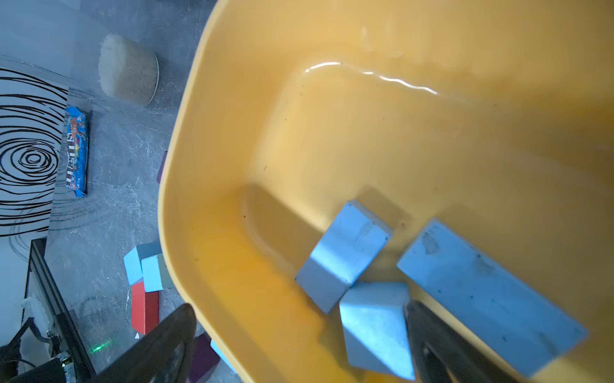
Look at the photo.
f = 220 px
If the blue building block near (x=519, y=323) is handed over to where the pale blue block near (x=145, y=250) sits, which way does it travel in the image, right or left?
=> left
To line the pale blue block near (x=145, y=250) up horizontally with the blue building block near (x=519, y=323) in the image, which way should it not slide, right or left?
=> left
If the blue building block near (x=519, y=323) and the pale blue block near (x=145, y=250) were towed in a line straight toward the camera, would the pale blue block near (x=145, y=250) be in front?
=> no
If pixel size alone were used to judge real size, would that method underestimate or overestimate the pale blue block near (x=145, y=250) relative to the blue building block near (x=519, y=323)?
=> underestimate
